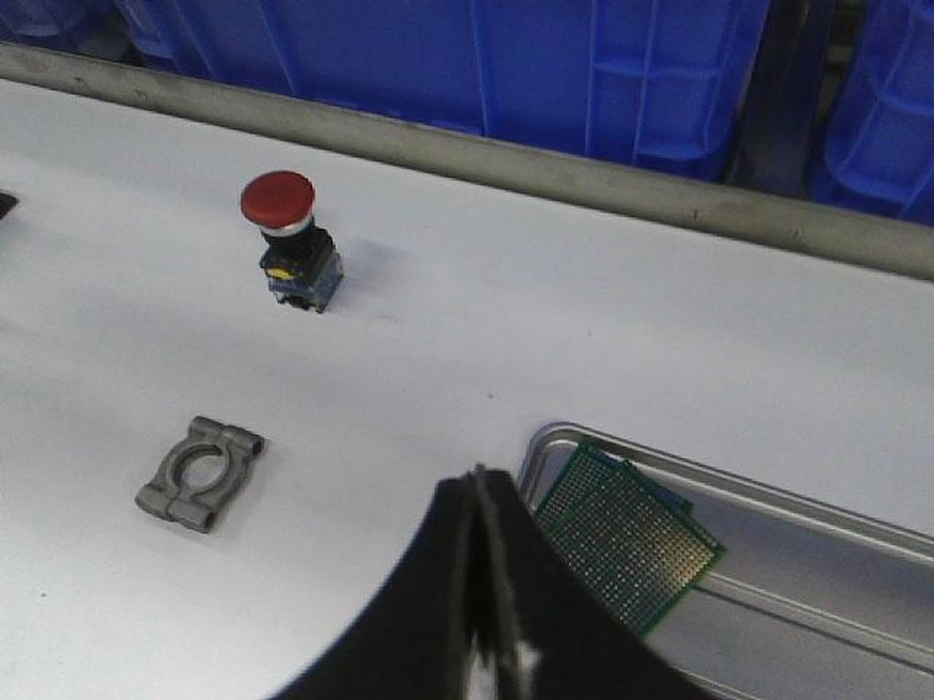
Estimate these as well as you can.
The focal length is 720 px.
the red-capped push button at (278, 200) width estimate - 3.7 cm
the red-capped push button at (278, 200)-the silver tray at (815, 605) closer to camera - The silver tray
